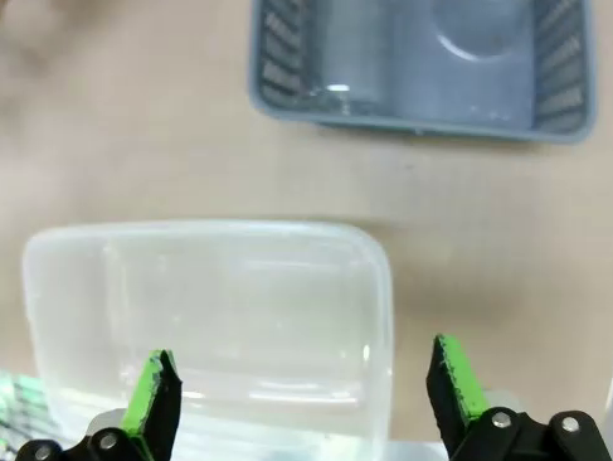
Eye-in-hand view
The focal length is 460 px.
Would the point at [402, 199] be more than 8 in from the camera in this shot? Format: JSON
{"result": true}
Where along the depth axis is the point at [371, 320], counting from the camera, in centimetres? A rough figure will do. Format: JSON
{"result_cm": 41}
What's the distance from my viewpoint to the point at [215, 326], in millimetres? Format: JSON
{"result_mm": 440}
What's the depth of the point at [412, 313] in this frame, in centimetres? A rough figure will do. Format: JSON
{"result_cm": 40}
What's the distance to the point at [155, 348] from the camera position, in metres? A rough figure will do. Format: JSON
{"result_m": 0.46}
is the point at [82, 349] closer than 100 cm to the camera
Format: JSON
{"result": true}
